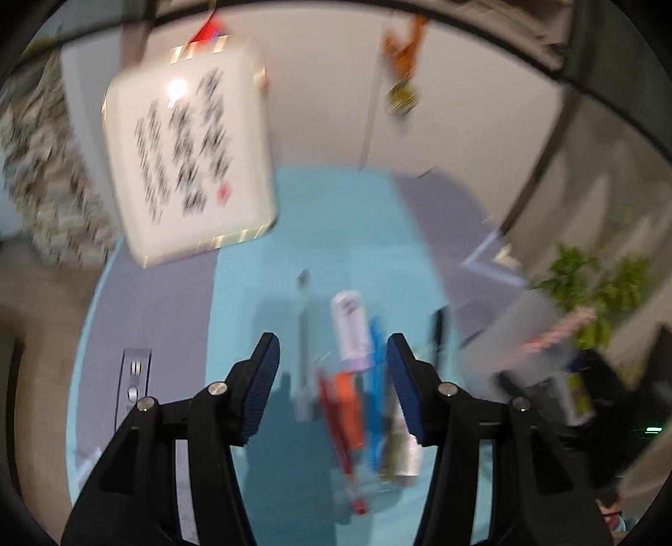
Depth estimate for the spot at pixel x=552, y=280, please. A rough figure will do.
approximately 406 millimetres
Which one's nearer, the spot at pixel x=416, y=378 or the spot at pixel x=188, y=171?
the spot at pixel x=416, y=378
How much further from the lens than the spot at pixel x=287, y=479 is the spot at pixel x=129, y=249? A rough figure will do.
approximately 90 millimetres
What's the camera's distance to the spot at pixel x=343, y=425? A rough figure will do.
approximately 176 millimetres
Between the spot at pixel x=416, y=378 and the spot at pixel x=429, y=211, what's the distance? A rough figure will do.
approximately 334 millimetres
Please report the distance between the lens and the spot at pixel x=429, y=211. A rough figure will do.
approximately 367 millimetres
